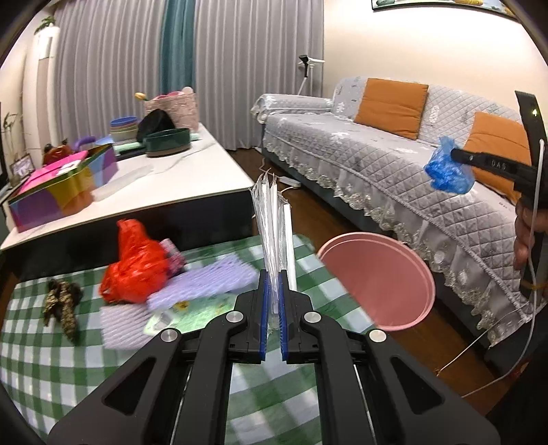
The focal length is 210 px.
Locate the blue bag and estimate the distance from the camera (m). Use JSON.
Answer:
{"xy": [446, 169], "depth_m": 0.188}

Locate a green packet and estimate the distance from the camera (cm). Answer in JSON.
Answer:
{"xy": [191, 312], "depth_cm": 21.7}

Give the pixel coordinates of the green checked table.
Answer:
(51, 369)

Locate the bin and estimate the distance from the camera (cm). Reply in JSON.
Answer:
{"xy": [376, 277], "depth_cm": 47.2}

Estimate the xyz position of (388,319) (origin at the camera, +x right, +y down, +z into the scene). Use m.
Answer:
(0.290, 0.246, 0.439)

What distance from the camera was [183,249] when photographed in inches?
12.86

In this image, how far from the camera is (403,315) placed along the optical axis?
14.65 inches

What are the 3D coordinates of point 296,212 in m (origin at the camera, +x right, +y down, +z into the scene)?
(0.113, -0.058, 1.071)

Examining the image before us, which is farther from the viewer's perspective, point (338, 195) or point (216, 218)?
point (338, 195)

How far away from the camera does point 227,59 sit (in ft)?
5.091

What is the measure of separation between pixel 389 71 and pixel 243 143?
1.608 meters

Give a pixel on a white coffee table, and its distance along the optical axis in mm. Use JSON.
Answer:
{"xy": [136, 185], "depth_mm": 330}

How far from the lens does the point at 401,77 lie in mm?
1043

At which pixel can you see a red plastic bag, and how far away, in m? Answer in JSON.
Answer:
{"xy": [135, 267], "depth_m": 0.200}

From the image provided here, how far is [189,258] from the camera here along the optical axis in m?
0.320

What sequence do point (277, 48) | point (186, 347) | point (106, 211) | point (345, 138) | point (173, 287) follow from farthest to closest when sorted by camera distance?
point (277, 48) → point (345, 138) → point (106, 211) → point (173, 287) → point (186, 347)

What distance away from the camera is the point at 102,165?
12.72 inches

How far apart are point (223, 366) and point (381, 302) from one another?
0.550 metres

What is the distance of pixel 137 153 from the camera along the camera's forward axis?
1.731 feet

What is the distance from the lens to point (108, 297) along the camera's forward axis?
8.38 inches

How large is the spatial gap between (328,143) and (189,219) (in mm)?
796

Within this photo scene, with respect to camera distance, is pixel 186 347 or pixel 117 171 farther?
pixel 117 171

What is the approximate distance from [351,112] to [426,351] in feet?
5.494
